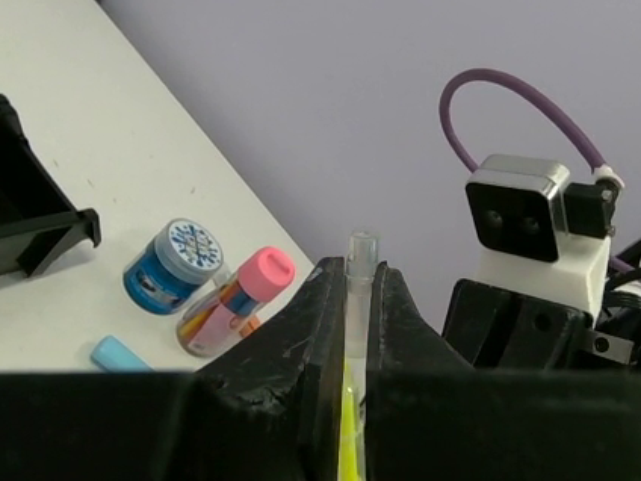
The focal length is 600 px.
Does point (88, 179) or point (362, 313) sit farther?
point (88, 179)

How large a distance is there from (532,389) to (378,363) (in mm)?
51

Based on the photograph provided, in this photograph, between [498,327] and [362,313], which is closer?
[362,313]

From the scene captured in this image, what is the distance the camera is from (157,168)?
2.415ft

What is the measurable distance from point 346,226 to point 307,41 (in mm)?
268

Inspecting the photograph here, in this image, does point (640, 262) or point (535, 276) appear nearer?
point (535, 276)

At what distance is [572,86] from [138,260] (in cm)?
54.5

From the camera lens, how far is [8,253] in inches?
17.59

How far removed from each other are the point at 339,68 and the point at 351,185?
0.539 feet

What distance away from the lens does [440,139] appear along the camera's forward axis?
0.790 m

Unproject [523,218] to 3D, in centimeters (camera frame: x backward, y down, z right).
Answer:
(-24.3, -0.9, 8.6)

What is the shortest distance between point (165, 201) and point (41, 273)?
0.212 metres

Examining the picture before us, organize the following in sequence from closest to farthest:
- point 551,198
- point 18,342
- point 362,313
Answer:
point 362,313, point 551,198, point 18,342

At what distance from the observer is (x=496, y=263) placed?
262 millimetres

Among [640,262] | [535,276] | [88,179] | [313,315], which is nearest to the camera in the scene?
[313,315]

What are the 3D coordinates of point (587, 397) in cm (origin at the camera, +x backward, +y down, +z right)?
(-3.2, 0.9, 1.5)

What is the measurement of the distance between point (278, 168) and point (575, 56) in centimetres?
43.8

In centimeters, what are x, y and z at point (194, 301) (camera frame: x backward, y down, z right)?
(-62.8, 6.2, -12.7)

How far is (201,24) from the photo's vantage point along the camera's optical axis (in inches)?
34.83

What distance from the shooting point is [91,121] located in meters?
0.700

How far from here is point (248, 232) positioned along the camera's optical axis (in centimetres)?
79.1

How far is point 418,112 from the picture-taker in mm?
793

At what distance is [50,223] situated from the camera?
45.0cm
